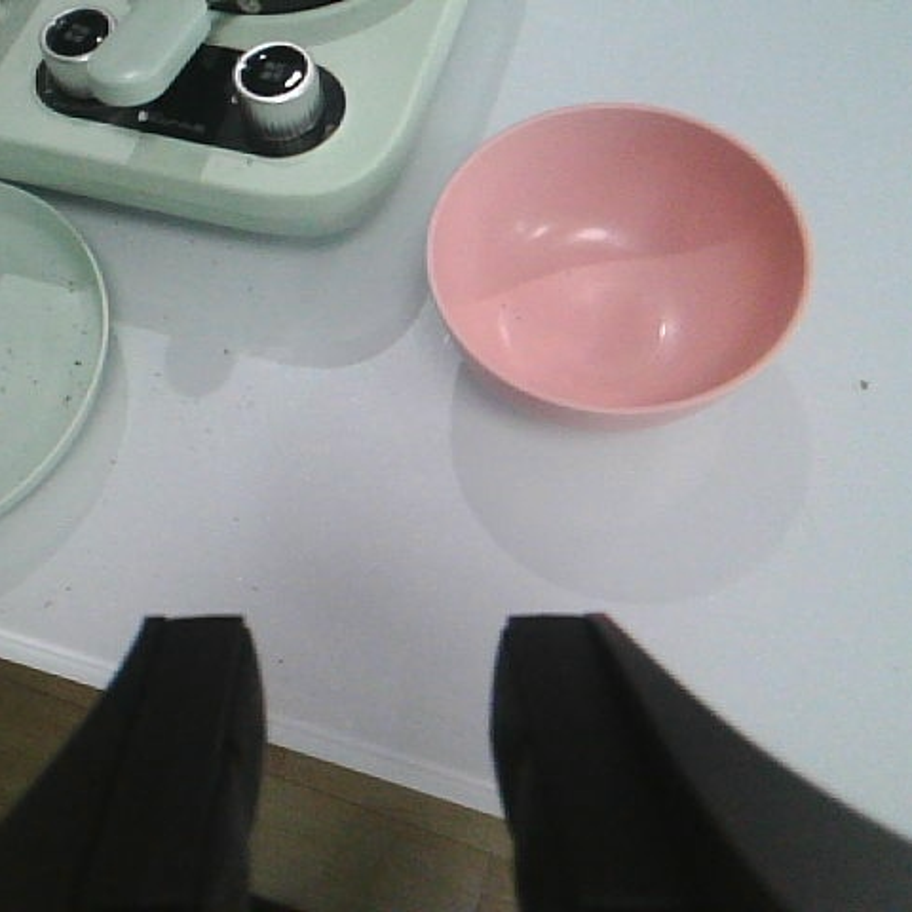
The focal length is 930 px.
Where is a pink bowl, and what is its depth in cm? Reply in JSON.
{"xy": [620, 251], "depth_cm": 37.9}
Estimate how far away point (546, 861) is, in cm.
8.6
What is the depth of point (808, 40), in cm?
44.9
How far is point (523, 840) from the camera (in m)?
0.094
